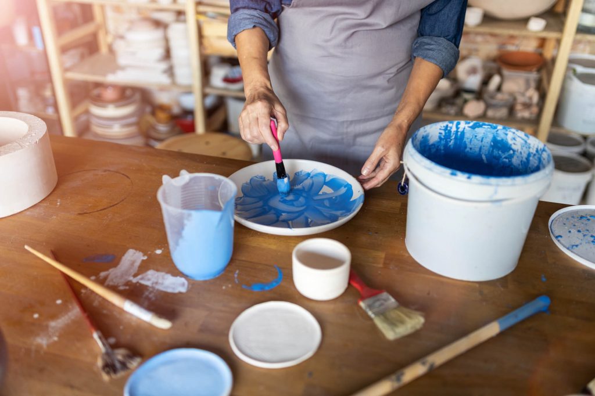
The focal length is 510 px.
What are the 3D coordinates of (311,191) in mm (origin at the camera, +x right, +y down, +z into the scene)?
(35, -17, 1262)

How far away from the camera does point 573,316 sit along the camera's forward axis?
925 mm

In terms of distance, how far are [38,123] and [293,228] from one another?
66 cm

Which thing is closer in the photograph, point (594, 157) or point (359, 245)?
point (359, 245)

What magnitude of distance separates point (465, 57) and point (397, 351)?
93.4 inches

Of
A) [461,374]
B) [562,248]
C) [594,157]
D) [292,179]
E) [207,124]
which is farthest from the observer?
[207,124]

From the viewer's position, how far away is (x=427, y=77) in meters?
1.38

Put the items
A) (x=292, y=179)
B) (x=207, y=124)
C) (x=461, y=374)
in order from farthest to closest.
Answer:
(x=207, y=124), (x=292, y=179), (x=461, y=374)

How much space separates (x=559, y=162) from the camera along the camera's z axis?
2.60 metres

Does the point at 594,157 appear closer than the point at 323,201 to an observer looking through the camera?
No

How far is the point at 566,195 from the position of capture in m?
2.55

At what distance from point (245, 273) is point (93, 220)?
0.41 m

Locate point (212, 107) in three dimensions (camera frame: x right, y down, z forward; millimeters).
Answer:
(-541, -574, 3242)

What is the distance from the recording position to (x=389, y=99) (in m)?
1.62

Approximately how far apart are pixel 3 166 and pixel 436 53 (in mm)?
1107

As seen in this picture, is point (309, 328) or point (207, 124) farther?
point (207, 124)

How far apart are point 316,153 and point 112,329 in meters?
0.99

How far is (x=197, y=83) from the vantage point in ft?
9.34

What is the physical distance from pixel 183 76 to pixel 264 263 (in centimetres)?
214

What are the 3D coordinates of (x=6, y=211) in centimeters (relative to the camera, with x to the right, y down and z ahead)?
(-66, 3, 116)

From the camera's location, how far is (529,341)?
871 millimetres

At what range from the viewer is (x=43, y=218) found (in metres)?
1.17

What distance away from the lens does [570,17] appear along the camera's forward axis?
2.32 m
